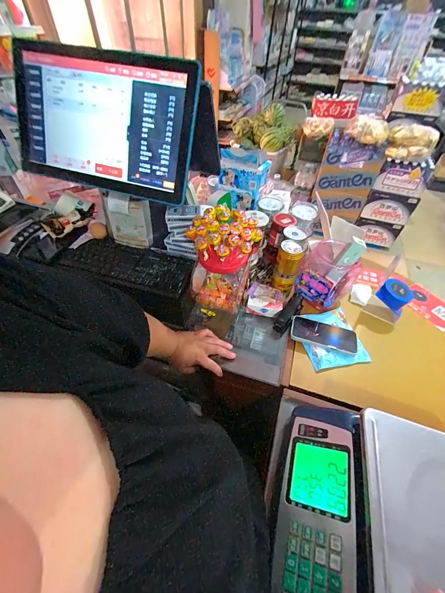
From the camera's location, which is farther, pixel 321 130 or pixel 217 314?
pixel 321 130

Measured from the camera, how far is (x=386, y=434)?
41.8 centimetres

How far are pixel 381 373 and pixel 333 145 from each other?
212.1 cm

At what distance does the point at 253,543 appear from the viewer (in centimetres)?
40.1

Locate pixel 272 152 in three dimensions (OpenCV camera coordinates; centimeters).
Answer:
(49.9, -143.9, 253.1)

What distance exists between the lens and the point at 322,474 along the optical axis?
428 mm

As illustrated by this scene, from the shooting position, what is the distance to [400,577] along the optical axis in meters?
0.318

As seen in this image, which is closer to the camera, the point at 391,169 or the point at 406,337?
the point at 406,337

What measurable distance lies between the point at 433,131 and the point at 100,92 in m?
2.397

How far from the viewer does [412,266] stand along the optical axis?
92.53 inches

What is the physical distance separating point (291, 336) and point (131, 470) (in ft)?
1.465

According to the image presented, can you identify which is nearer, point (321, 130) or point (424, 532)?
point (424, 532)

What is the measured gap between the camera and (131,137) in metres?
0.485

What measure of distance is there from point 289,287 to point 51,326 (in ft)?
1.949

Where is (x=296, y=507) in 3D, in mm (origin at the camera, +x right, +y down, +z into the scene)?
(118, 339, 407)

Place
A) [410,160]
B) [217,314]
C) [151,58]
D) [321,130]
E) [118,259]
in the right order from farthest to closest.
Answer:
[321,130]
[410,160]
[217,314]
[118,259]
[151,58]

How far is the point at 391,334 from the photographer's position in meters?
0.704

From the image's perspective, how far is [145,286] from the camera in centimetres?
60.8

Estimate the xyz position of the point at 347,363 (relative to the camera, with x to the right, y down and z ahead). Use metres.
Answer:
(0.306, 0.163, 0.620)

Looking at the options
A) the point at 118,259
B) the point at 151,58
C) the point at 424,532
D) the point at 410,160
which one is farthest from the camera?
the point at 410,160

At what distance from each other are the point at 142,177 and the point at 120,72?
6.83 inches

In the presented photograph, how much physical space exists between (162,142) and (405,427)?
66.0 cm

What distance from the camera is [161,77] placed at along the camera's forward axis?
1.459ft
